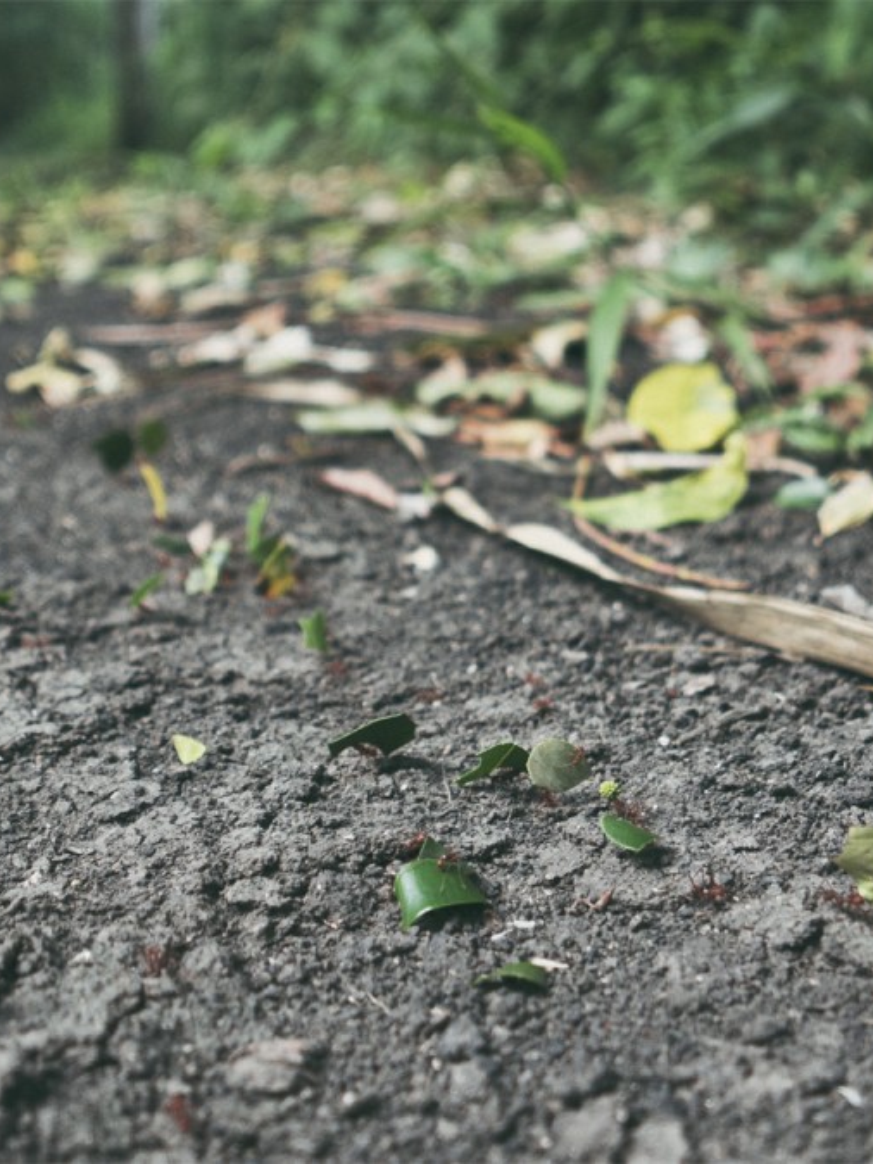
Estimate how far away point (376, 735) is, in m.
0.41
